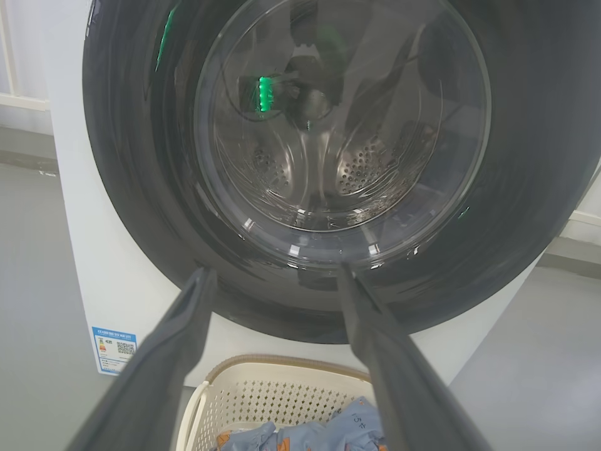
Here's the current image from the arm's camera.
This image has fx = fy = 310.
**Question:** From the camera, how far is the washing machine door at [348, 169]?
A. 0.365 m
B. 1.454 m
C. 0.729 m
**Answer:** A

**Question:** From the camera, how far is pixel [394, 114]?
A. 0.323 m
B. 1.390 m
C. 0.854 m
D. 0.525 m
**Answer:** A

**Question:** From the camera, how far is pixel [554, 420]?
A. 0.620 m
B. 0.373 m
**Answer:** A

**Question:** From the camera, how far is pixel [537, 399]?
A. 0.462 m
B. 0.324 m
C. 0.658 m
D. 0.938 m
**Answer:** C

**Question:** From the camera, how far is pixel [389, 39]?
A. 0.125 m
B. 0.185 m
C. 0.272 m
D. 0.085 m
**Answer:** C

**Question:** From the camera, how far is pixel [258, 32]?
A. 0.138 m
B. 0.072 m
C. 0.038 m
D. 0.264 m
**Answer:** D

